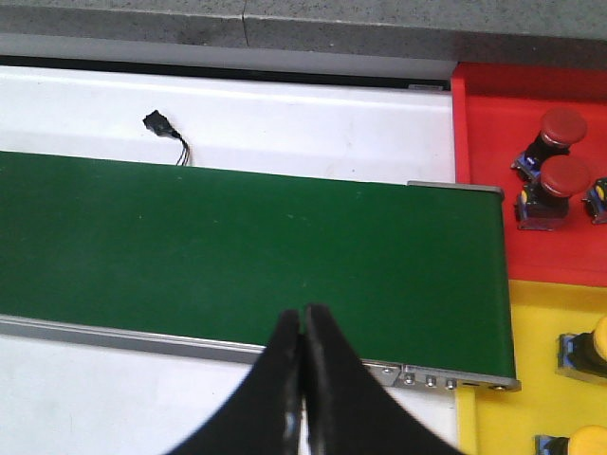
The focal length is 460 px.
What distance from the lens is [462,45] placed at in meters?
0.453

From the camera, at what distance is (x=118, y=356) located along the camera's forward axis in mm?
402

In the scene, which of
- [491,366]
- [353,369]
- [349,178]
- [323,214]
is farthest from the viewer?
[349,178]

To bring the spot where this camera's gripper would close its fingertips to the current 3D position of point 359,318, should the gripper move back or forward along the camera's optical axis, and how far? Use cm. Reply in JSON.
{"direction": "forward", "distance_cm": 22.2}

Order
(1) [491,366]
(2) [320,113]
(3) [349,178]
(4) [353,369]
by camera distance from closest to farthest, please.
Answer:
(4) [353,369]
(1) [491,366]
(3) [349,178]
(2) [320,113]

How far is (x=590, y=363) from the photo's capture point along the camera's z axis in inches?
13.51

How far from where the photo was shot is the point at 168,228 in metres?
0.388

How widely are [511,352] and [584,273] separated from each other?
0.369 feet

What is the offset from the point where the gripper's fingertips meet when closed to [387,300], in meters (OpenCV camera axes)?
(0.059, 0.030, 0.226)

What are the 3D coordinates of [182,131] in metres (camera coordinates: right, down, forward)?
(-0.138, -0.095, 0.516)

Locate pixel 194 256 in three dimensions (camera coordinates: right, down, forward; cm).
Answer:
(-9.0, 3.1, 37.4)

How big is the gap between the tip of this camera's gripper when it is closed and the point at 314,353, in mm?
28

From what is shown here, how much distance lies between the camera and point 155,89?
1.804 ft

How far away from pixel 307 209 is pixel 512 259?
192mm

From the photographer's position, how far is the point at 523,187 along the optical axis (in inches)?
16.28

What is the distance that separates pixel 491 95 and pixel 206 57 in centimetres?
32.3

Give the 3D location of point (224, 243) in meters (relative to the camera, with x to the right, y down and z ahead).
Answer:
(-0.067, 0.021, 0.378)

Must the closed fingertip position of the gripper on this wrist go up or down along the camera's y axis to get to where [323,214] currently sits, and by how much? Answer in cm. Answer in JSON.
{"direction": "up", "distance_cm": 3.4}

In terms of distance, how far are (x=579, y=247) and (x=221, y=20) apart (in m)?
0.402

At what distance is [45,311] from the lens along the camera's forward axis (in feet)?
1.172

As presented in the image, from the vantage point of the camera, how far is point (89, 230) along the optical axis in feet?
1.282

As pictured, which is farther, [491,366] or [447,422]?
[447,422]

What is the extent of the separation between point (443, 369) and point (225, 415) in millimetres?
277

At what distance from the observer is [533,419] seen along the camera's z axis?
0.356 m

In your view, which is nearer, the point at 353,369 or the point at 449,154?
the point at 353,369

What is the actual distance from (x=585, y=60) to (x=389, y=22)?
189 millimetres

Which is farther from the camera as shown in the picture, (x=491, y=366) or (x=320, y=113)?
(x=320, y=113)
